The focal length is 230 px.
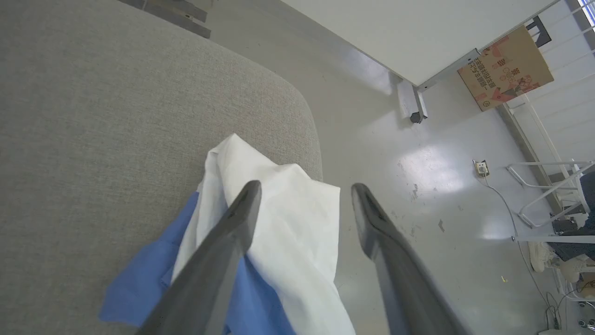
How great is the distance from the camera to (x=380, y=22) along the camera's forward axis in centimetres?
85.5

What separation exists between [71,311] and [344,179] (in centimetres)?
73.9

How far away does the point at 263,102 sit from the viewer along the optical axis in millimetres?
258

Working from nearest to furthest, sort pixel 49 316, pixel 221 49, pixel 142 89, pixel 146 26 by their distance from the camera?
1. pixel 49 316
2. pixel 142 89
3. pixel 146 26
4. pixel 221 49

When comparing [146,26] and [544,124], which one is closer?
[146,26]

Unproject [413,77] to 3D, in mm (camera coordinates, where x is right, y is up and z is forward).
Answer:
(563, 440, 1100)

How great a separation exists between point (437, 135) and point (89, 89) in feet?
4.810

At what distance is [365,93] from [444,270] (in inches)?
32.06

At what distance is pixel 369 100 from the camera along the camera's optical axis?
1.041 metres

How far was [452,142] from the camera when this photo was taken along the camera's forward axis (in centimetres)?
134.8

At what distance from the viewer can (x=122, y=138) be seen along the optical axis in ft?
0.538

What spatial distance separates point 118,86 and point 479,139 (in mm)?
2030

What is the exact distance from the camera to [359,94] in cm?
101.6

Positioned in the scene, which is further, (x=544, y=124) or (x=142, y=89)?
(x=544, y=124)

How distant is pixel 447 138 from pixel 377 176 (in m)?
0.751

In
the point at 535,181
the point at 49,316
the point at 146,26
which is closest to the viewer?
the point at 49,316

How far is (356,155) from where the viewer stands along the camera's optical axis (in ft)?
2.863

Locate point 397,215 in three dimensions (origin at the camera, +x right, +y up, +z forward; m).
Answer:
(0.383, -0.183, 0.876)

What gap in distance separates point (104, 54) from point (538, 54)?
2.280 metres

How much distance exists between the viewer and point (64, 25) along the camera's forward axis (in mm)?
170

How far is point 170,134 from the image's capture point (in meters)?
0.185

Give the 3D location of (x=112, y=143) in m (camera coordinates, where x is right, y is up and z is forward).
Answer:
(-0.131, 0.018, 0.160)

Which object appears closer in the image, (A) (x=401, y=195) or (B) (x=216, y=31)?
(B) (x=216, y=31)
